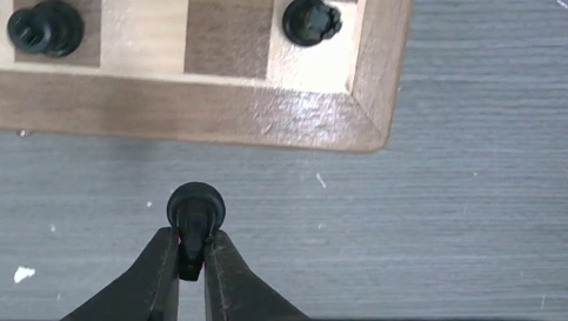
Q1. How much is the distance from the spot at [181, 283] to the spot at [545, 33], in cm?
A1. 19.3

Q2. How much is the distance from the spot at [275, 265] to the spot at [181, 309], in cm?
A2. 5.0

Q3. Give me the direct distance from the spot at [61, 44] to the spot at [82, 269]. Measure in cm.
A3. 10.8

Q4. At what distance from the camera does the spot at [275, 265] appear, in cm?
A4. 24.0

